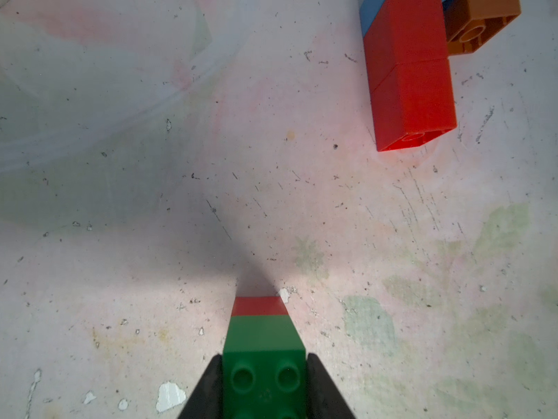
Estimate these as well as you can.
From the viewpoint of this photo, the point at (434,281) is 17.1 centimetres away.
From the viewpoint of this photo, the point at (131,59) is 15.7 centimetres away.
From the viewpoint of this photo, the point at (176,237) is 15.3 centimetres away.
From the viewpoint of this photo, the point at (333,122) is 16.9 centimetres away.
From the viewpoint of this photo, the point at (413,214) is 17.1 centimetres away.
